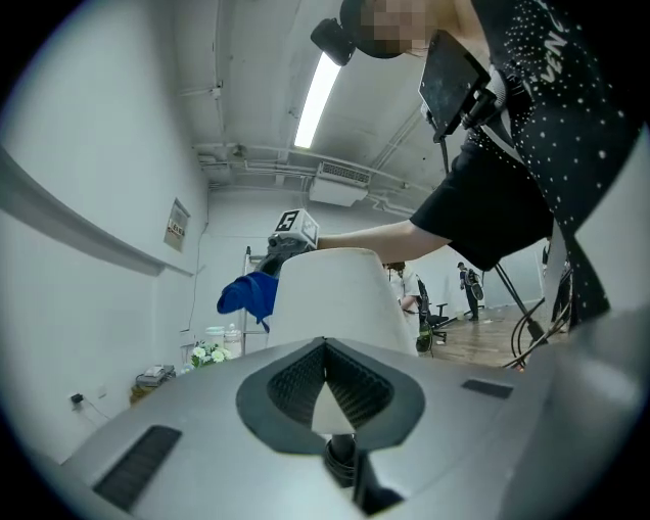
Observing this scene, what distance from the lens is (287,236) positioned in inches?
12.05

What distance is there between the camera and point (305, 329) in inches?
5.21

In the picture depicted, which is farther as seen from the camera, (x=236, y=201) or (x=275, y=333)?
(x=236, y=201)

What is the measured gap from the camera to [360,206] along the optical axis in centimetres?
330.6

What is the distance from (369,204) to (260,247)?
8.426ft

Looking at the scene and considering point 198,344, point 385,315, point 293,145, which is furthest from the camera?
point 293,145

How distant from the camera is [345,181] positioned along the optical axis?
2398 mm

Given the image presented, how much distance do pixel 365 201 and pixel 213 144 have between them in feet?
10.094

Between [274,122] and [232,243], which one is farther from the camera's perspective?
[232,243]

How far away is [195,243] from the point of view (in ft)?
6.321

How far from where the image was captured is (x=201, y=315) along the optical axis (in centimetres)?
185.1

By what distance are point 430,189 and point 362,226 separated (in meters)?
2.290

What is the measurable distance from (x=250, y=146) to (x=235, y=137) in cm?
42.5

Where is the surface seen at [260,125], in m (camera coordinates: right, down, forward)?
(-0.882, -1.849, 1.615)

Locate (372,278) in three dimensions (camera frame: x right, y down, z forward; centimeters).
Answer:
(4.9, 1.9, 15.6)

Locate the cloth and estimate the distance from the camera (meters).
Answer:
[249, 295], 0.203 meters

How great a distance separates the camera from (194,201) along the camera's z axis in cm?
178.7

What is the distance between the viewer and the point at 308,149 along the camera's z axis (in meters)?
2.307
